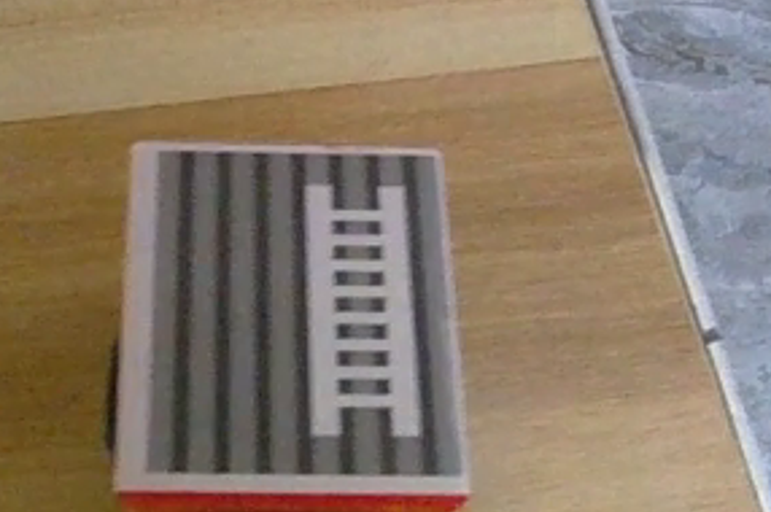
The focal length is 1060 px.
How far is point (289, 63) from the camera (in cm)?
13.3
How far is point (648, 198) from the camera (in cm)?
12.6
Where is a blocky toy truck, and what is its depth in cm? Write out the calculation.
Position in the image: (292, 367)
Edges: (110, 456), (466, 466)
Span in pixels = √((466 - 110)² + (466 - 456)²) = 356 px
Actual span ≈ 2.6 cm
Distance = focal length · actual span / span in pixels = 1060 · 2.6 / 356 = 7.7 cm
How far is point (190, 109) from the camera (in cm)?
13.0
